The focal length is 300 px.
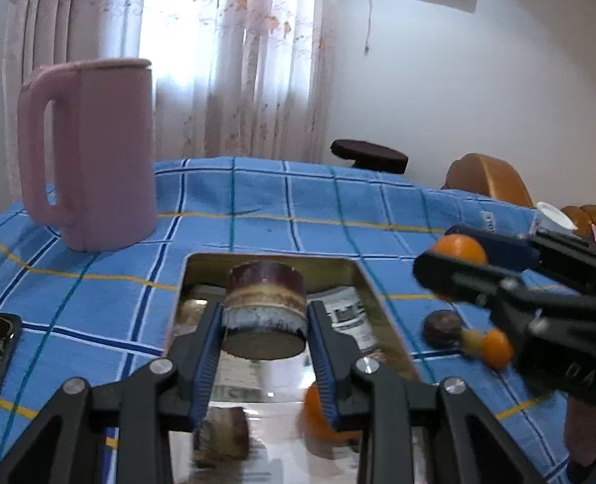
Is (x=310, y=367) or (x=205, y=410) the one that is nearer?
(x=205, y=410)

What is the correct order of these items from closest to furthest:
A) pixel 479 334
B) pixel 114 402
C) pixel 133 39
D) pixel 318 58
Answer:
pixel 114 402 → pixel 479 334 → pixel 133 39 → pixel 318 58

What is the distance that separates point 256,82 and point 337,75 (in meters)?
1.23

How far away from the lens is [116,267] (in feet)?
0.86

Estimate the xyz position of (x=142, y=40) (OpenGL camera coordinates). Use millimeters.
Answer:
(-514, 700, -740)

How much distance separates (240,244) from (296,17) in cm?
195.9

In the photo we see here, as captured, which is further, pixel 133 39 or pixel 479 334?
pixel 133 39

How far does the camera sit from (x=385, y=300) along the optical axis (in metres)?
0.29

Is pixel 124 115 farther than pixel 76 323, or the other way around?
pixel 124 115

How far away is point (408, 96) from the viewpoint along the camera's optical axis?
2.21 metres

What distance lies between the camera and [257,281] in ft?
0.35

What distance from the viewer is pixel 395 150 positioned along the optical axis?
2224 mm

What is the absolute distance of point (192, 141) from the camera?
1.19 m

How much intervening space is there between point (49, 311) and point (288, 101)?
2.02 meters

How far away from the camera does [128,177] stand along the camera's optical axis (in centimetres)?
28.0

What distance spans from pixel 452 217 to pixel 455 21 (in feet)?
8.12

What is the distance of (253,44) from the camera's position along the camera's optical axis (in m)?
1.26

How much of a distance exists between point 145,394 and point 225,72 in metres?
1.43

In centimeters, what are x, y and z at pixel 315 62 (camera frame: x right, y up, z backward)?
(16.7, 136.3, -195.9)

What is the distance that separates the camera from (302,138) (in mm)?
2152

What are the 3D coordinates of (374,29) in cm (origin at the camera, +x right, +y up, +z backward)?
(72.1, 182.8, -203.2)

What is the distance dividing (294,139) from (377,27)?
4.389ft

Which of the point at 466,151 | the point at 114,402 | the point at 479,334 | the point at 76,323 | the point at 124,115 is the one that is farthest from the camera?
the point at 466,151
